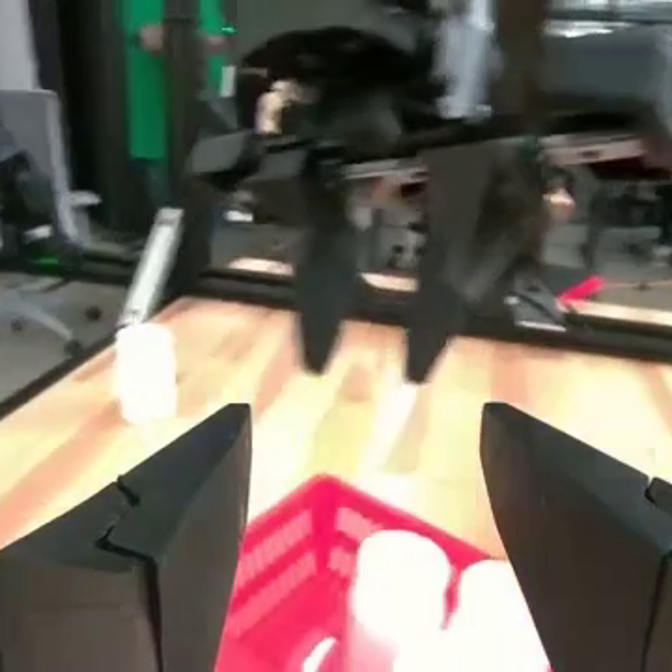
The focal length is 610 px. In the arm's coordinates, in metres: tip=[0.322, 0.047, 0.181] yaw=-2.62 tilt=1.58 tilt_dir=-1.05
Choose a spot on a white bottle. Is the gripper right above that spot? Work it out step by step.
White bottle: at (146, 351)
Spot straight below the gripper: below the image
Offset right in the image: about -0.141 m
Offset up in the image: about 0.324 m
Image right, in the arm's axes = (cos(yaw), sin(yaw)) = (cos(-2.62), sin(-2.62)) = (-0.867, -0.498)
Image up, in the arm's axes = (-sin(yaw), cos(yaw)) = (0.498, -0.867)
Move = offset right * image right + offset up * image up = -0.141 * (-0.867, -0.498) + 0.324 * (0.498, -0.867) = (0.284, -0.211) m
New position = tip + move = (0.322, 0.047) + (0.284, -0.211) = (0.606, -0.164) m
Length of the move = sqrt(0.284^2 + (-0.211)^2) = 0.354 m
Lined up (within 0.02 m)? 0.354 >= 0.02, so no
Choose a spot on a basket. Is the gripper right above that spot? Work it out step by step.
Basket: at (286, 609)
Spot straight below the gripper: below the image
Offset right in the image: about -0.025 m
Offset up in the image: about 0.143 m
Image right, in the arm's axes = (cos(yaw), sin(yaw)) = (cos(-2.62), sin(-2.62)) = (-0.867, -0.498)
Image up, in the arm's axes = (-sin(yaw), cos(yaw)) = (0.498, -0.867)
Move = offset right * image right + offset up * image up = -0.025 * (-0.867, -0.498) + 0.143 * (0.498, -0.867) = (0.093, -0.112) m
New position = tip + move = (0.322, 0.047) + (0.093, -0.112) = (0.415, -0.065) m
Length of the move = sqrt(0.093^2 + (-0.112)^2) = 0.146 m
Lined up (within 0.02 m)? 0.146 >= 0.02, so no
